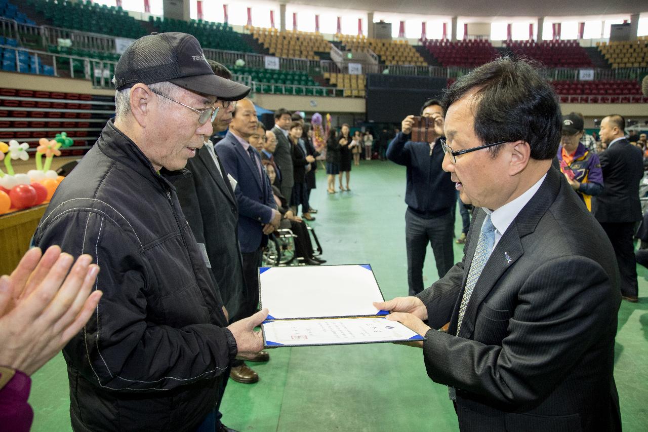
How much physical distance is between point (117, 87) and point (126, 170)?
9.9 inches

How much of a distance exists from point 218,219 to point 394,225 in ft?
17.2

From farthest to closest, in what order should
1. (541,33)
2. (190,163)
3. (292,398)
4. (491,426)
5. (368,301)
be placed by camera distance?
(541,33) > (292,398) > (190,163) > (368,301) > (491,426)

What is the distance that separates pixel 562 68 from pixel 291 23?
15202 millimetres

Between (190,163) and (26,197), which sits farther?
(26,197)

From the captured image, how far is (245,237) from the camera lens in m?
3.13

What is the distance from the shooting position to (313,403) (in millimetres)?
2568

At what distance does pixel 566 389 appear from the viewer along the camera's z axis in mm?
1136

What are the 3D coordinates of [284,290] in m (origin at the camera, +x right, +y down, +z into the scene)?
(-0.14, 0.27, 1.56)

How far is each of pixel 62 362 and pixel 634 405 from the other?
372cm

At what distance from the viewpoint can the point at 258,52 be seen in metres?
21.2

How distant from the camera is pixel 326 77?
20672mm

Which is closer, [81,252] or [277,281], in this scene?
[81,252]

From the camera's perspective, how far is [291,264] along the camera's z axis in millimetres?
4723

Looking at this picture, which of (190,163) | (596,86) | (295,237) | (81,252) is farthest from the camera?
(596,86)

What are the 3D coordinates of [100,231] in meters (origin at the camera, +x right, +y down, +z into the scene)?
(-0.53, 0.04, 1.02)

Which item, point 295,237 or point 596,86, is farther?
point 596,86

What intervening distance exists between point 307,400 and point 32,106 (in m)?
11.0

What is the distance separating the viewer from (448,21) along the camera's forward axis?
26969 millimetres

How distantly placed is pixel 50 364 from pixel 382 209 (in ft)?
20.9

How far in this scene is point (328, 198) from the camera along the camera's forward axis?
9.82 m

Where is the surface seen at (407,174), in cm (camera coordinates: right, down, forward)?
(72, -36, 365)

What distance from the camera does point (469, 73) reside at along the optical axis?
1.19 meters
